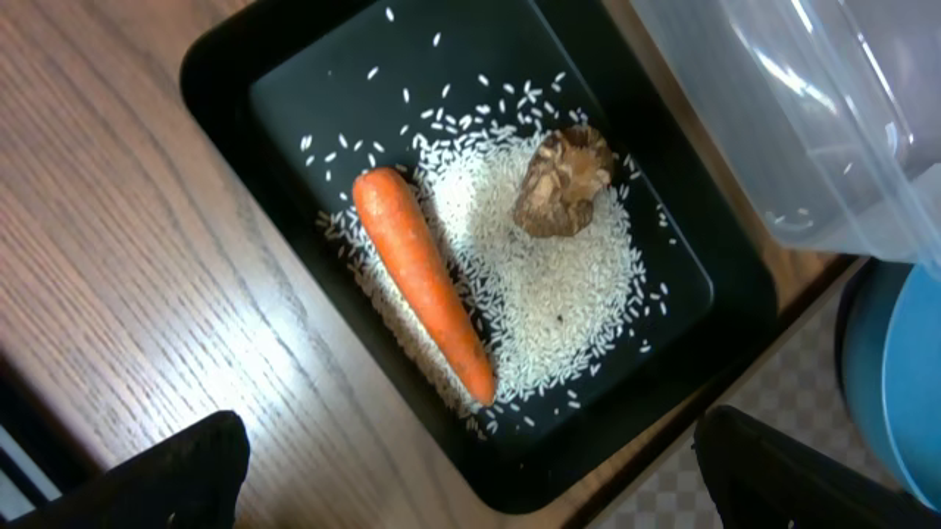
<question>longest dimension the carrot seen at <387, 204></question>
<answer>13.3 centimeters</answer>
<question>Hey, how wide's the carrot seen at <387, 204>?</question>
<answer>2.3 centimeters</answer>
